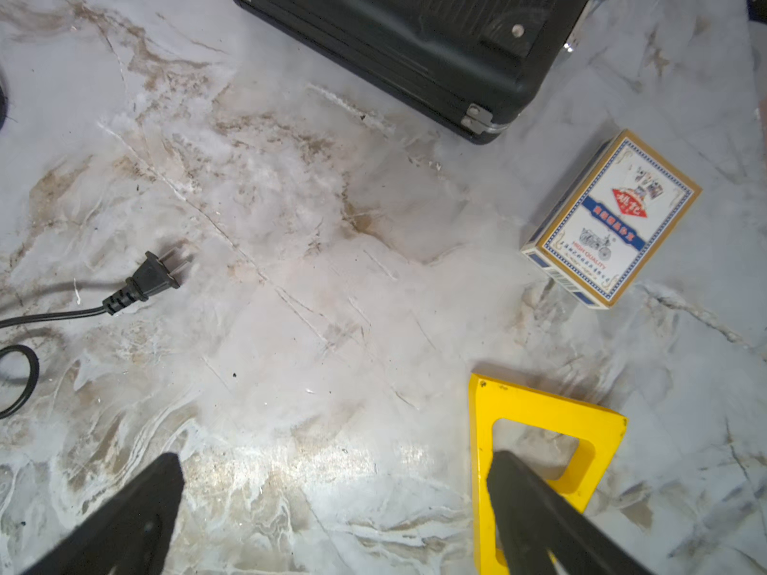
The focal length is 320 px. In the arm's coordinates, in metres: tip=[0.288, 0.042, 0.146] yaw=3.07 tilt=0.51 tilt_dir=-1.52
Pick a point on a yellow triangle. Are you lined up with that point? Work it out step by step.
Yellow triangle: pixel (546, 411)
Going straight down, the gripper lands at: (351, 371)
Offset right in the picture ≈ 0.124 m
Offset up in the picture ≈ -0.017 m
Picture right, in the arm's axes = (cos(yaw), sin(yaw)) = (cos(3.07), sin(3.07)) = (-0.997, 0.072)
Picture up, in the arm's axes = (-sin(yaw), cos(yaw)) = (-0.072, -0.997)
Move = offset right × picture right + offset up × picture up = 0.124 × (-0.997, 0.072) + (-0.017) × (-0.072, -0.997) = (-0.122, 0.026) m
Goal = tip + move = (0.288, 0.042) + (-0.122, 0.026) = (0.166, 0.068) m
Length of the move = √((-0.122)² + 0.026²) = 0.125 m
Lined up (within 0.02 m)? 0.125 ≥ 0.02, so no
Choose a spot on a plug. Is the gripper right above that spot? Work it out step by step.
Plug: pixel (147, 281)
Going straight down, the gripper lands at: (351, 371)
Offset right in the picture ≈ -0.139 m
Offset up in the picture ≈ 0.057 m
Picture right, in the arm's axes = (cos(yaw), sin(yaw)) = (cos(3.07), sin(3.07)) = (-0.997, 0.072)
Picture up, in the arm's axes = (-sin(yaw), cos(yaw)) = (-0.072, -0.997)
Move = offset right × picture right + offset up × picture up = -0.139 × (-0.997, 0.072) + 0.057 × (-0.072, -0.997) = (0.134, -0.067) m
Goal = tip + move = (0.288, 0.042) + (0.134, -0.067) = (0.422, -0.025) m
Length of the move = √(0.134² + (-0.067)²) = 0.150 m
Lined up (within 0.02 m)? 0.150 ≥ 0.02, so no
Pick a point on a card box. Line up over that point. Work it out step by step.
Card box: pixel (610, 219)
Going straight down, the gripper lands at: (351, 371)
Offset right in the picture ≈ 0.160 m
Offset up in the picture ≈ 0.096 m
Picture right, in the arm's axes = (cos(yaw), sin(yaw)) = (cos(3.07), sin(3.07)) = (-0.997, 0.072)
Picture up, in the arm's axes = (-sin(yaw), cos(yaw)) = (-0.072, -0.997)
Move = offset right × picture right + offset up × picture up = 0.160 × (-0.997, 0.072) + 0.096 × (-0.072, -0.997) = (-0.166, -0.084) m
Goal = tip + move = (0.288, 0.042) + (-0.166, -0.084) = (0.122, -0.042) m
Length of the move = √((-0.166)² + (-0.084)²) = 0.186 m
Lined up before the move (within 0.02 m)? 0.186 ≥ 0.02, so no
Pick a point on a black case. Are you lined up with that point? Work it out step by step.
Black case: pixel (405, 49)
Going straight down, the gripper lands at: (351, 371)
Offset right in the picture ≈ 0.030 m
Offset up in the picture ≈ 0.177 m
Picture right, in the arm's axes = (cos(yaw), sin(yaw)) = (cos(3.07), sin(3.07)) = (-0.997, 0.072)
Picture up, in the arm's axes = (-sin(yaw), cos(yaw)) = (-0.072, -0.997)
Move = offset right × picture right + offset up × picture up = 0.030 × (-0.997, 0.072) + 0.177 × (-0.072, -0.997) = (-0.043, -0.174) m
Goal = tip + move = (0.288, 0.042) + (-0.043, -0.174) = (0.245, -0.132) m
Length of the move = √((-0.043)² + (-0.174)²) = 0.179 m
Lined up (within 0.02 m)? 0.179 ≥ 0.02, so no
